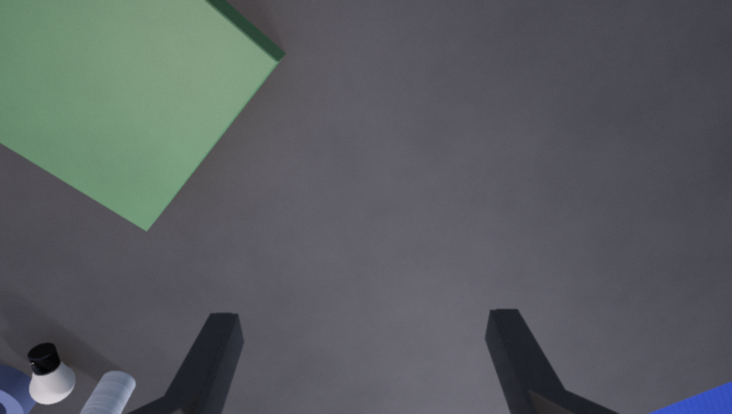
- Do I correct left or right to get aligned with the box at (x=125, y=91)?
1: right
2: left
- 2: left
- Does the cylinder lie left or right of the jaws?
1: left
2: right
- 1: left
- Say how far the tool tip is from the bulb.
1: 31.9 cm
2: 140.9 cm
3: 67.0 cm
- 1: 31.9 cm
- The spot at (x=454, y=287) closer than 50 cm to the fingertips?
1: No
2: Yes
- 2: Yes
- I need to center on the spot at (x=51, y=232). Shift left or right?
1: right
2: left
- 2: left
